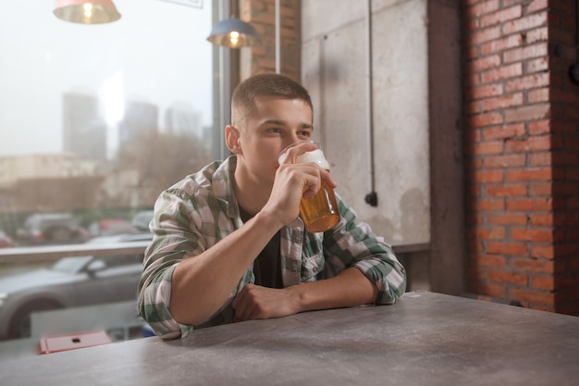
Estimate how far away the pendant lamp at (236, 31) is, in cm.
309.4
